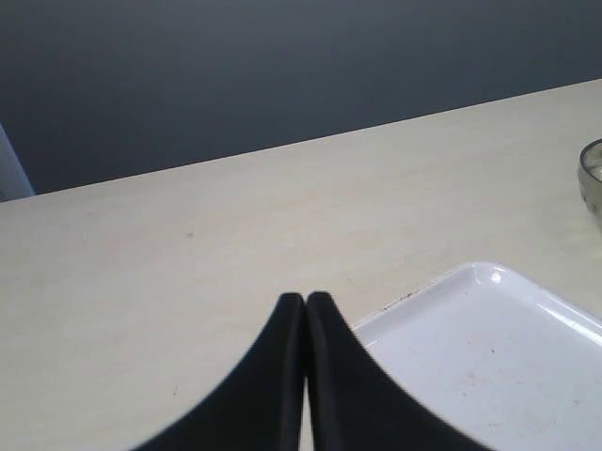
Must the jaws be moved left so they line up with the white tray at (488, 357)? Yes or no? no
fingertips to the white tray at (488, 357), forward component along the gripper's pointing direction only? 17.1 cm
